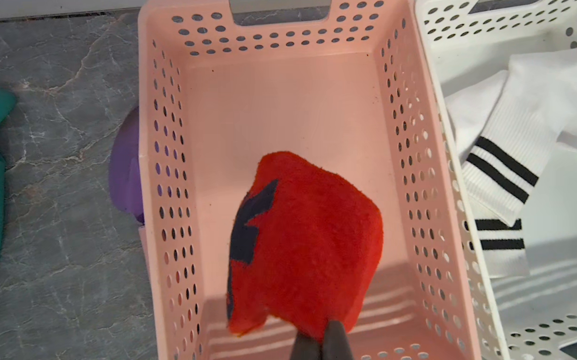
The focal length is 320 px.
Is distance camera to the spot at pixel column 446, row 60 smaller than 0.1 meters? True or false?
false
What's the distance to the striped white sock at column 507, row 159 from the camera position? A rough figure will do. Tell me briefly.
Looks like 0.29 meters.
Depth reading at the spot at pixel column 533, row 262? A rough figure will do. Tell me briefly.
0.30 meters.
How far does the camera sit from the spot at pixel column 231, row 206? A rough figure will do. Answer in a sentence.
The spot at pixel column 231, row 206 sits about 0.30 meters away.
The spot at pixel column 526, row 216 is how far from the camera? A rough figure will do. Tell me briefly.
Approximately 0.31 meters.
How far away from the viewer does the spot at pixel column 536, row 251 sit? A rough figure will do. Tell me briefly.
Roughly 0.30 meters from the viewpoint.
